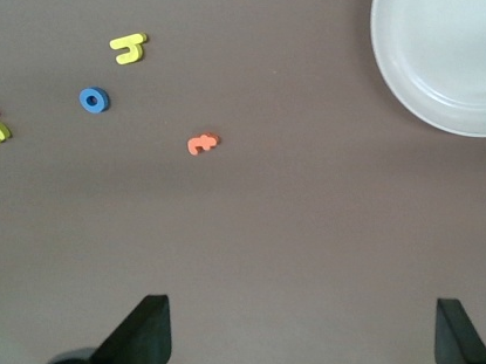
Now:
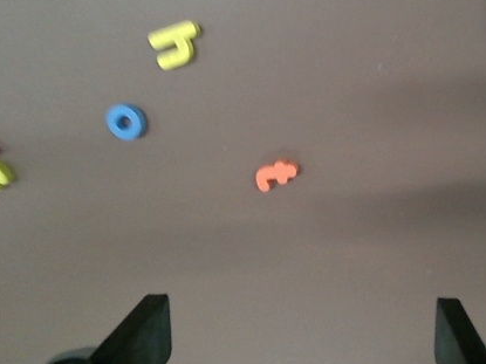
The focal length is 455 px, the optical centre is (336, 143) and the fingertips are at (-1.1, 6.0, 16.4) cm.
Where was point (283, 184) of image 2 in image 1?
[207, 150]
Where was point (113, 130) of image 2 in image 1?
[83, 105]
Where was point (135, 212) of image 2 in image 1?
[101, 165]
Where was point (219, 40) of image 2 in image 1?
[160, 45]
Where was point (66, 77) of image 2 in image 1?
[48, 65]
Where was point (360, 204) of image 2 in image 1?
[262, 166]
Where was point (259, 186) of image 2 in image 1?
[190, 151]
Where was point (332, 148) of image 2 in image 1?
[241, 126]
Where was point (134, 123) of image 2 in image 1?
[99, 101]
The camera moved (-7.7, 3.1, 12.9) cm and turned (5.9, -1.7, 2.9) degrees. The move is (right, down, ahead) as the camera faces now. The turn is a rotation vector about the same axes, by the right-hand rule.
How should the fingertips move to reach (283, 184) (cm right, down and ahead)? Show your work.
In image 1: (207, 150)
Lens distortion: small
Corrected for the turn = (207, 150) rotated by (-5.9, 1.7, -2.9) degrees = (222, 203)
Disparity in x = 222 - 283 = -61 px
Pixels from centre = 222 - 336 = -114 px
Depth = (focal length · move right - pixels from centre · move ahead) / disparity = (455 · (-7.7) - (-114) · 12.9) / (-61) = (-3503.5 - (-1470.6)) / (-61) = -2032.9 / (-61) = 33.3 cm
Right of the camera = (x - centre x) · depth / focal length = (283 - 336) · 33.3 / 455 = -3.9 cm
Down from the camera = (y - centre y) · depth / focal length = (184 - 143) · 33.3 / 455 = 3.0 cm
Offset = (right, down, depth) - fingertips = (-3.9, 3.0, 33.3) - (-1.1, 6.0, 16.4) = (-2.8, -3.0, 16.9) cm
Would closing now pinch that exact spot? no
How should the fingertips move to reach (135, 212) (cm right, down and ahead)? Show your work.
In image 1: (101, 165)
Lens distortion: small, but the parallax is too slight for a reliable depth
Estimated depth ≈ 35.0 cm
Right of the camera ≈ -15.6 cm
Down from the camera ≈ 5.4 cm
Offset = (right, down, depth) - fingertips = (-15.6, 5.4, 35.0) - (-1.1, 6.0, 16.4) = (-14.5, -0.6, 18.6) cm
Would closing now pinch that exact spot? no
